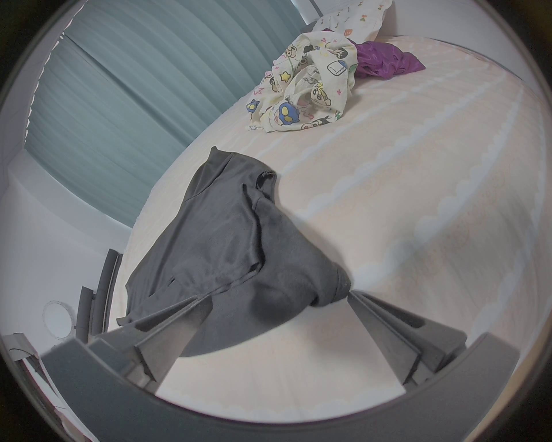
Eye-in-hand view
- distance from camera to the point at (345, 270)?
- approximately 9.9cm
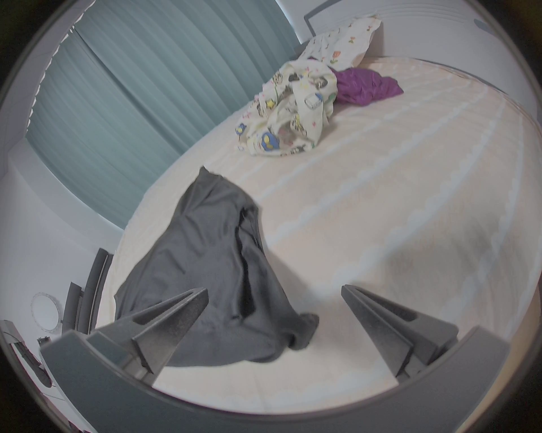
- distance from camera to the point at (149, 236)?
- approximately 39.8cm
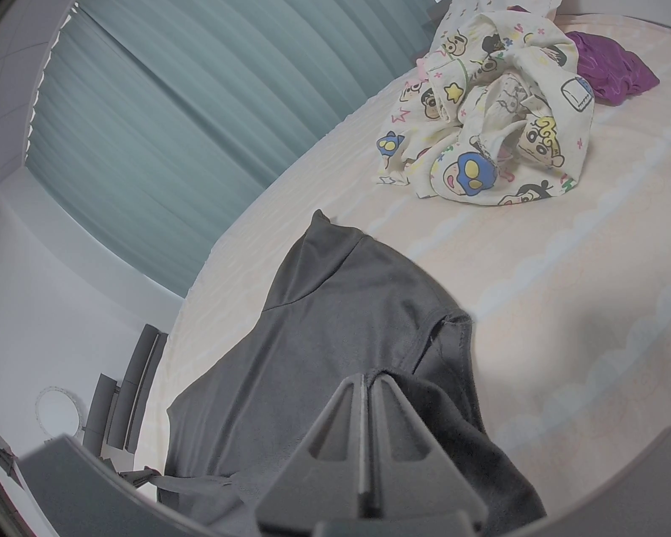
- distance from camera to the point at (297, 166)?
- approximately 92.8cm
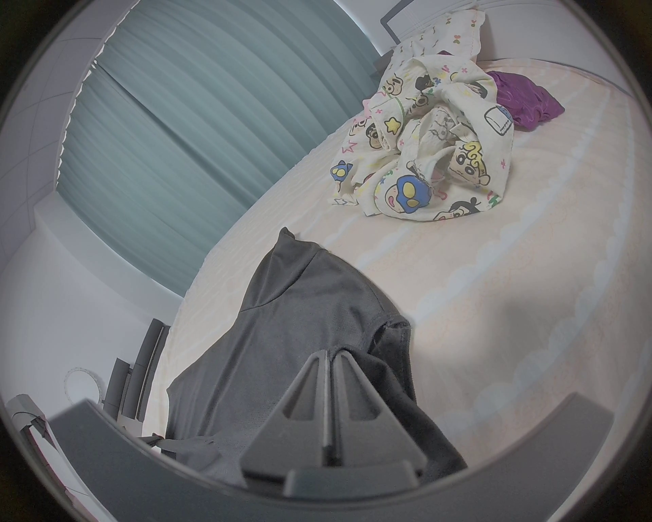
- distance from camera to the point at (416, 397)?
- approximately 8.6cm
